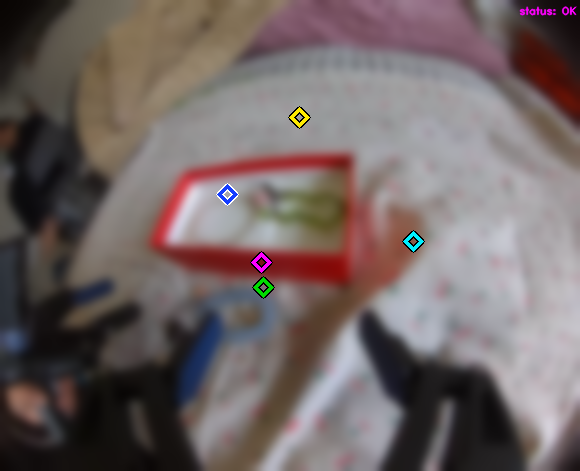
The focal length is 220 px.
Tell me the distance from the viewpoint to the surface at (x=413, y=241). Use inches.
6.3 in
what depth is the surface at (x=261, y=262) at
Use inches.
6.4 in
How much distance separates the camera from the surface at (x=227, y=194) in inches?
8.1 in
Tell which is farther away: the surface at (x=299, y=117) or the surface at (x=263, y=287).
The surface at (x=299, y=117)
